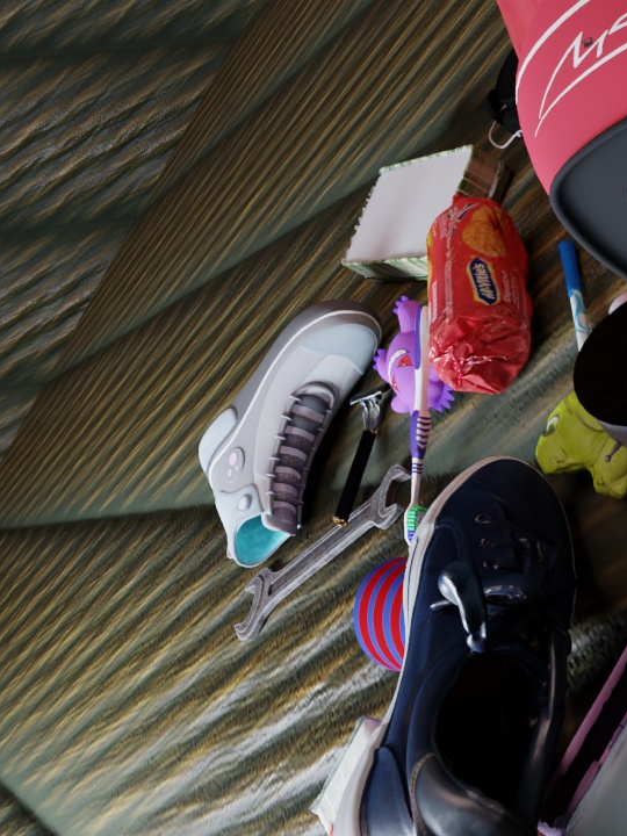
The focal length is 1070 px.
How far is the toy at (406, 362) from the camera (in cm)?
86.4
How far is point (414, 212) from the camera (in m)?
0.983
